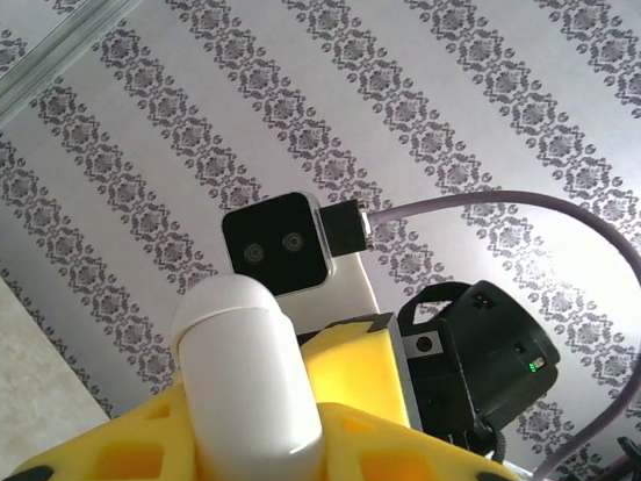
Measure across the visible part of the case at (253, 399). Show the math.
Real size ≈ 2.1 cm
Edge pixels: (190, 417), (310, 384)
Size in the image = √((310 - 190)² + (417 - 384)²) = 124 px
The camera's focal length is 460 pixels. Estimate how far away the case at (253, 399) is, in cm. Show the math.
Distance from the camera = focal length · real size / size in the image = 460 · 2.1 / 124 = 7.8 cm
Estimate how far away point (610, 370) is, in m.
0.650
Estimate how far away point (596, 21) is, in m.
0.640
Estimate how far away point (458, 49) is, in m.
0.658
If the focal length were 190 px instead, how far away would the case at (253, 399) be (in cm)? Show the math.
Distance from the camera = focal length · real size / size in the image = 190 · 2.1 / 124 = 3.2 cm
